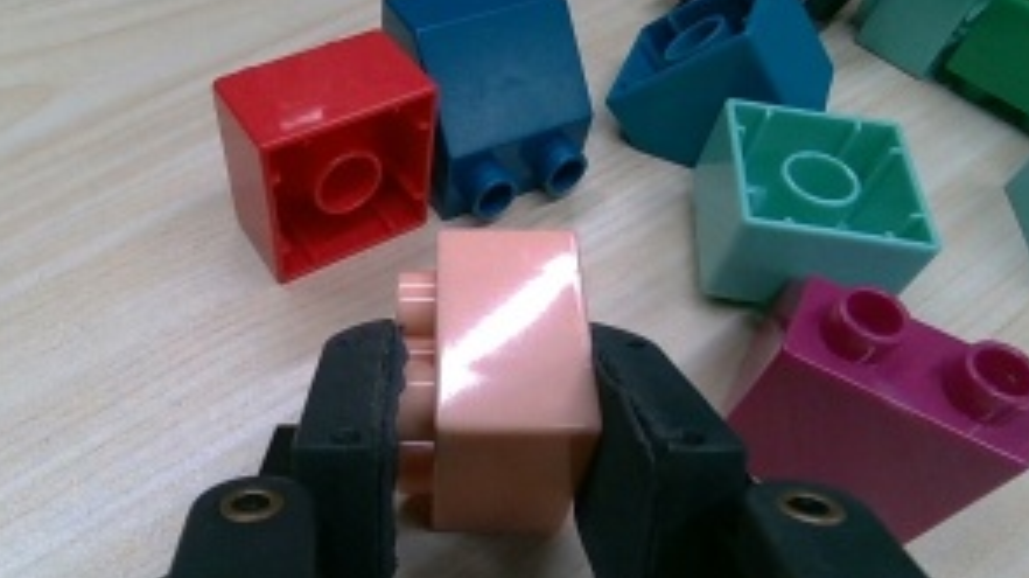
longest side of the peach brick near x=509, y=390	3.8 centimetres.
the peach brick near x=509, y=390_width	2.2 centimetres.
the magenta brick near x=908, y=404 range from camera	9.5 centimetres.
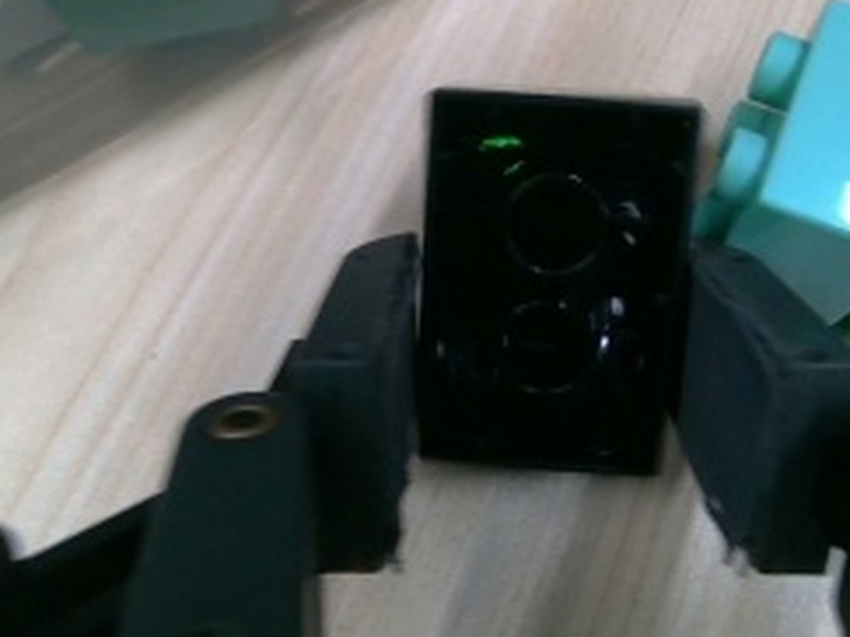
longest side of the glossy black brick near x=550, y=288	4.3 centimetres.
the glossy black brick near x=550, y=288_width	2.9 centimetres.
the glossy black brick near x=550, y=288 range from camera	8.6 centimetres.
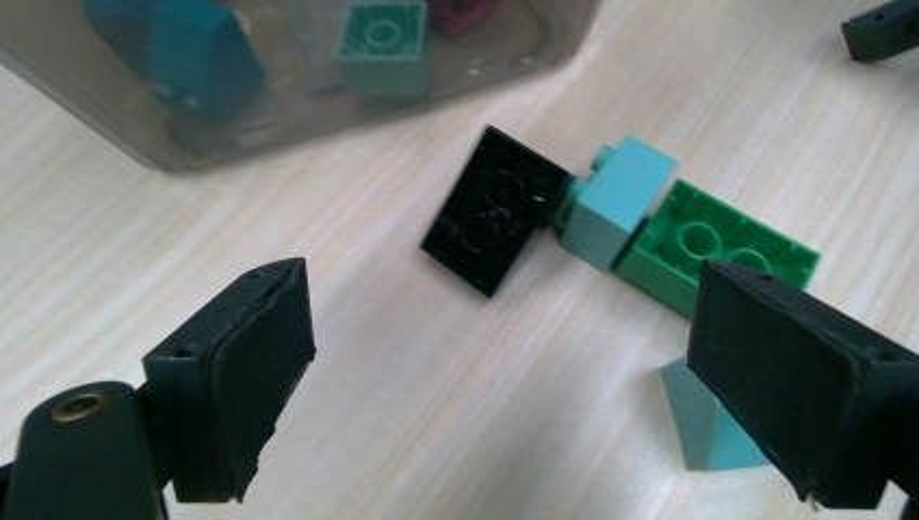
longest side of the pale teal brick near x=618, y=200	4.2 centimetres.
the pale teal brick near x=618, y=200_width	2.3 centimetres.
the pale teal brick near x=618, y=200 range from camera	14.4 centimetres.
